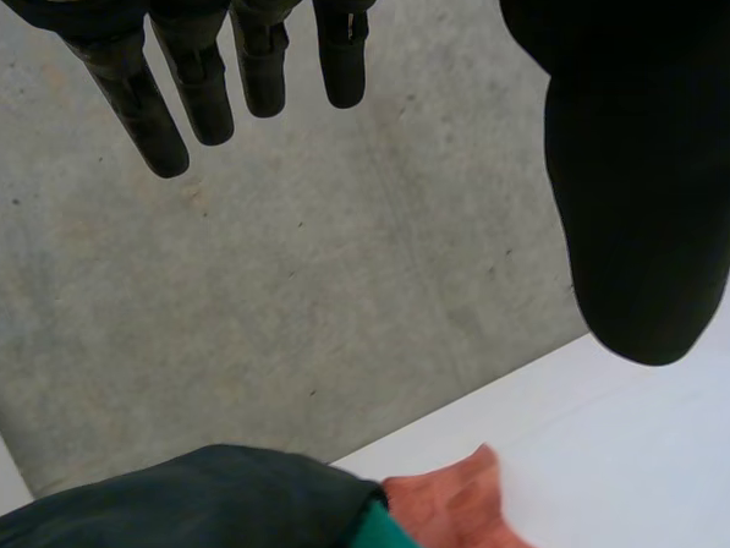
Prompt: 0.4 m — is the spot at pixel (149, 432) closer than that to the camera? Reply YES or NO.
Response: NO

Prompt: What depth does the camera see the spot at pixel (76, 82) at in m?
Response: 0.58 m

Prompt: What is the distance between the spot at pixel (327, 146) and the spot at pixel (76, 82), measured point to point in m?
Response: 0.32 m

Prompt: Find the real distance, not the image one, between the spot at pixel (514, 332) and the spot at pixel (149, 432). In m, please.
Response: 0.53 m

